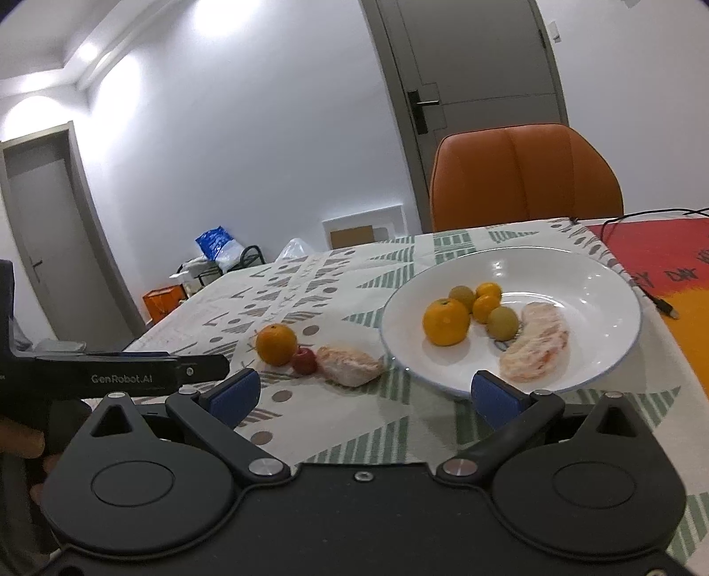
The camera is separated from the surface at <285, 142> by 169 cm.
Out of the surface at <427, 22> and the surface at <123, 313>, closest to the camera is the surface at <427, 22>.
From where the picture was taken, the surface at <592, 301> is about 23 cm away.
The image puts the surface at <200, 505> at a depth of 4 cm.
The z-distance from the camera to the surface at <489, 59> is 125 cm.
